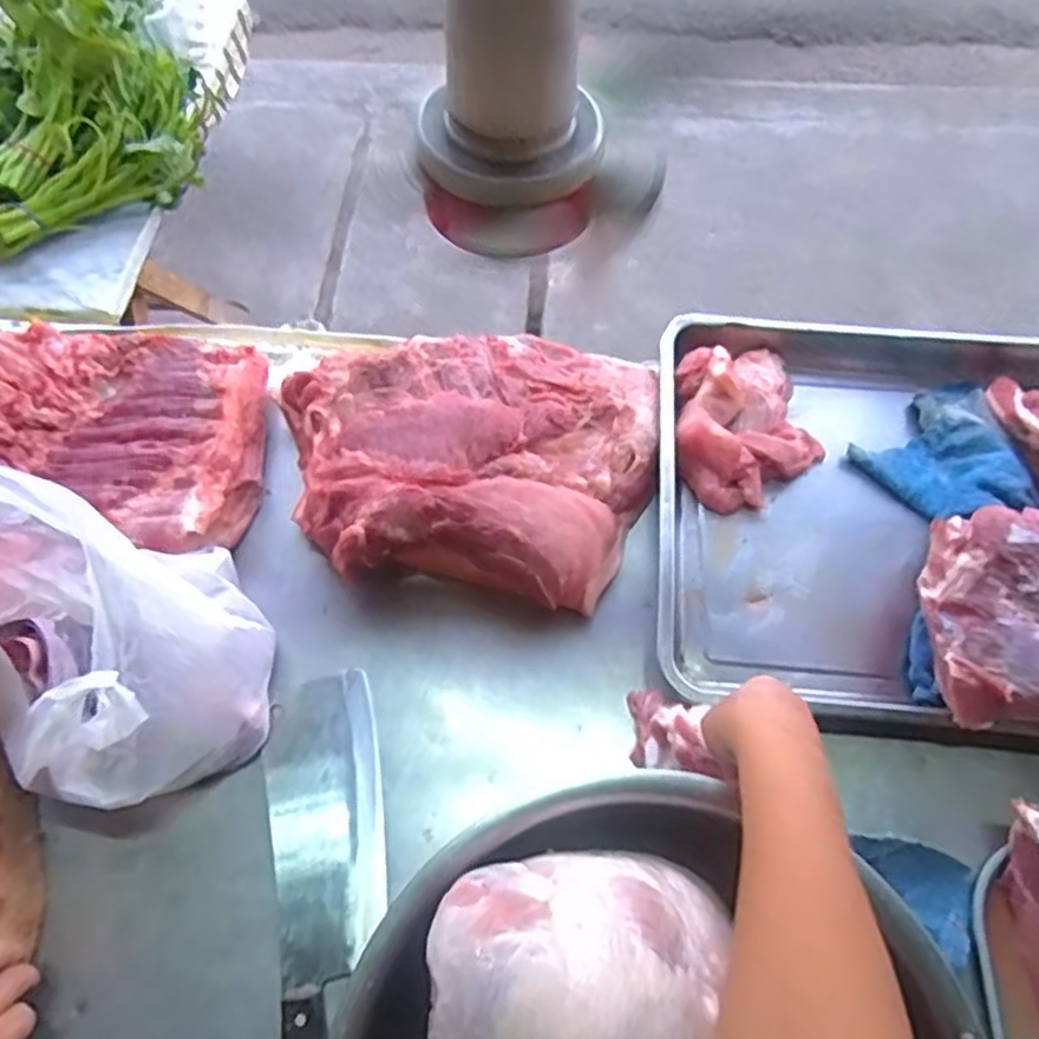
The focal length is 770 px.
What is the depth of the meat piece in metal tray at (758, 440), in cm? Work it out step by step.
Edge pixels: (721, 345), (721, 515)
Real size: about 16.2 cm
Apparent size = 515 - 345 = 170 px
Distance from the camera = focal length * real size / apparent size = 770 * 16.2 / 170 = 73.4 cm
